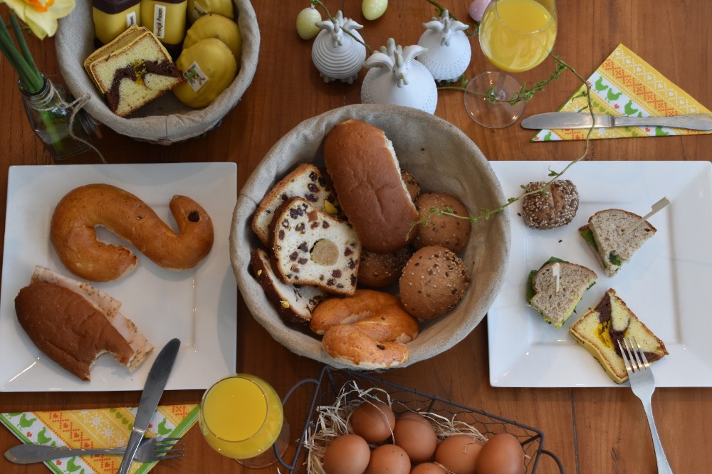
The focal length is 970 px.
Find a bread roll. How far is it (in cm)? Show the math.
Position in the image: (369, 185)
Opposite edges: (344, 122), (396, 249)
Size in the image = √((396 - 344)² + (249 - 122)²) = 137 px
Actual size ≈ 14.1 cm
Depth = focal length · actual size / size in the image = 970 · 14.1 / 137 = 99.8 cm
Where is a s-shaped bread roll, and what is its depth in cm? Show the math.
Position in the image: (127, 228)
Opposite edges: (50, 229), (212, 236)
Size in the image = √((212 - 50)² + (236 - 229)²) = 162 px
Actual size ≈ 17.5 cm
Depth = focal length · actual size / size in the image = 970 · 17.5 / 162 = 104.8 cm
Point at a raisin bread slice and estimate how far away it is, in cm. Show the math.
Position in the image: (314, 248)
Opposite edges: (274, 213), (355, 285)
Size in the image = √((355 - 274)² + (285 - 213)²) = 108 px
Actual size ≈ 11.3 cm
Depth = focal length · actual size / size in the image = 970 · 11.3 / 108 = 101.5 cm
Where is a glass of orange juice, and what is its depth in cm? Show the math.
Position in the image: (244, 420)
Opposite edges: (215, 383), (275, 460)
Size in the image = √((275 - 215)² + (460 - 383)²) = 98 px
Actual size ≈ 9.7 cm
Depth = focal length · actual size / size in the image = 970 · 9.7 / 98 = 96.0 cm
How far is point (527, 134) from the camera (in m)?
1.112
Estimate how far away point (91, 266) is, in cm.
103.4
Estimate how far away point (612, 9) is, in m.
1.151
